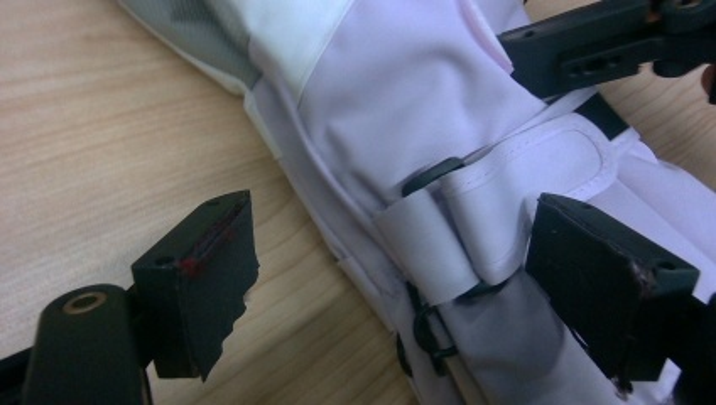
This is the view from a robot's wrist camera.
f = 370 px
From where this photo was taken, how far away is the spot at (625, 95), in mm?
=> That's 218 mm.
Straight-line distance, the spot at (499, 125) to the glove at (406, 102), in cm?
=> It's about 3 cm.
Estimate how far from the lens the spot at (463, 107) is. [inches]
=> About 4 in from the camera.
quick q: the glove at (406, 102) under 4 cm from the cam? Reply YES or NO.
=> NO
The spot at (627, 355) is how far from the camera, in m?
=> Approximately 0.07 m.
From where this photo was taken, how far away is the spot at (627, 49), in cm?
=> Estimated at 11 cm.
